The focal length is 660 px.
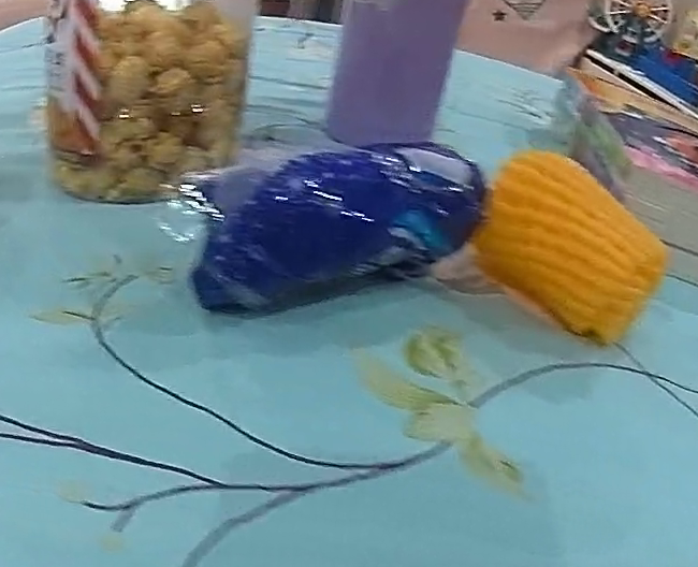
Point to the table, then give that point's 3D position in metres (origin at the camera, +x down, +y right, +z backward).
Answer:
(358, 505), at (0.061, 0.002, -0.177)

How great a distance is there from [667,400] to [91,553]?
0.715 feet

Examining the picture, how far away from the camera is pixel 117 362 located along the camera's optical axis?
0.211 metres

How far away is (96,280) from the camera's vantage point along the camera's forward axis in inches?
9.75

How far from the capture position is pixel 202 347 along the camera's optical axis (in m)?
0.223

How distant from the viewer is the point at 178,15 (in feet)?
0.850

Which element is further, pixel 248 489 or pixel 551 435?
pixel 551 435

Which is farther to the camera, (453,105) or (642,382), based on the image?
(453,105)

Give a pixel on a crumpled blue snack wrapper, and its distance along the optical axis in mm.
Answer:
[342, 228], 225 mm

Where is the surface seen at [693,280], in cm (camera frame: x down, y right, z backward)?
(-1.1, 18.3, -32.5)

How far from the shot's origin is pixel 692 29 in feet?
5.786

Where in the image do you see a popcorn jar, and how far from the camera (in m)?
(154, 43), 0.264 m

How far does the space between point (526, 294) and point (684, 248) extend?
0.110 metres

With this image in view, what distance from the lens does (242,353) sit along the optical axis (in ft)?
0.734

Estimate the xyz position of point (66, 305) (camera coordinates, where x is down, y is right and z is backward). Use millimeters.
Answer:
(4, -105, -233)

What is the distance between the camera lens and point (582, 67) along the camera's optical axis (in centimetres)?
198.4

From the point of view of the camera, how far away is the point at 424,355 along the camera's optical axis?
23.7 centimetres

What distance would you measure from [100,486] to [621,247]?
204mm

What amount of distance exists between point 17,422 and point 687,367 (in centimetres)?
26.6

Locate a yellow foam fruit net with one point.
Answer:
(572,244)
